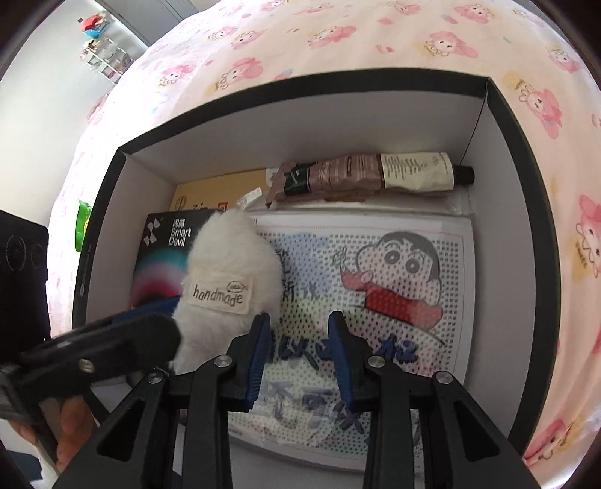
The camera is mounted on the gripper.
What's nearer the camera in this picture, pixel (193,166) or pixel (157,318)?
That would be pixel (157,318).
What depth would a depth sensor at the camera report for pixel (249,246), in centimetres?
I'd say 12.3 cm.
Between pixel (249,246) and pixel (180,280), what's the distance, in centimetres?
About 7.7 cm.
